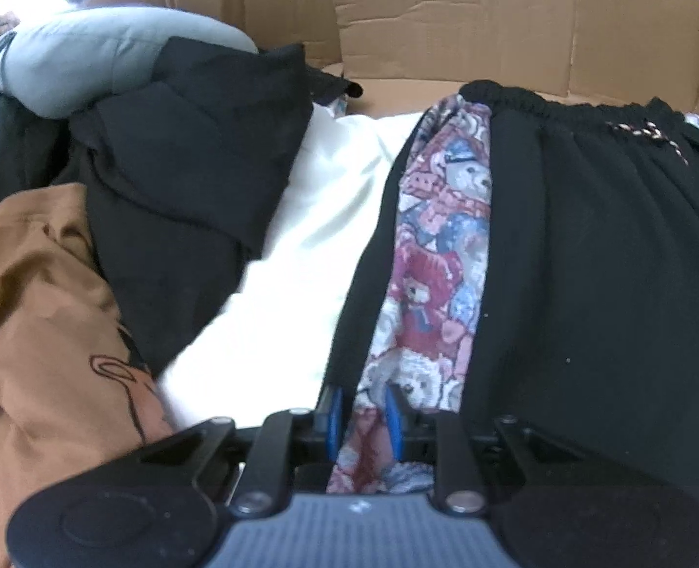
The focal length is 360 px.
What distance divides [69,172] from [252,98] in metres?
0.137

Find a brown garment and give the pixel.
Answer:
(37,308)

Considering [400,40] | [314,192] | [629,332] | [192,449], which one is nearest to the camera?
[192,449]

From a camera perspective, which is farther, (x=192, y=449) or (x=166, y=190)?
(x=166, y=190)

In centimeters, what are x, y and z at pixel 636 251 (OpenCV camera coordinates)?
(16.6, -2.2, 16.0)

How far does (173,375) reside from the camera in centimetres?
16.2

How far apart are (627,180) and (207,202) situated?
260mm

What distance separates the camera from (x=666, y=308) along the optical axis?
0.142 meters

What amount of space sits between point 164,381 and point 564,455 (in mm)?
173

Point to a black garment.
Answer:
(193, 186)

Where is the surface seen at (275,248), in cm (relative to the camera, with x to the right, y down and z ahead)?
(-4.1, -2.0, 19.5)

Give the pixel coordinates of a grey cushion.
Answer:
(95,50)

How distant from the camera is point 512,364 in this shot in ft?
0.469

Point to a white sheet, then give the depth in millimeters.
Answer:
(290, 284), 185 millimeters

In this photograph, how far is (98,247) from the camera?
0.544 ft

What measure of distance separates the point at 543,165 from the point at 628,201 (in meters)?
0.062

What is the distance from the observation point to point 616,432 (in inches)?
4.65

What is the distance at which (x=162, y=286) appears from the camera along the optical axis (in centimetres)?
16.9

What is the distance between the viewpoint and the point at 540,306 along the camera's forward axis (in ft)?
0.504

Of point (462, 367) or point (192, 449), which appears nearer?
point (192, 449)

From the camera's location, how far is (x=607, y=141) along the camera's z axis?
0.207 metres
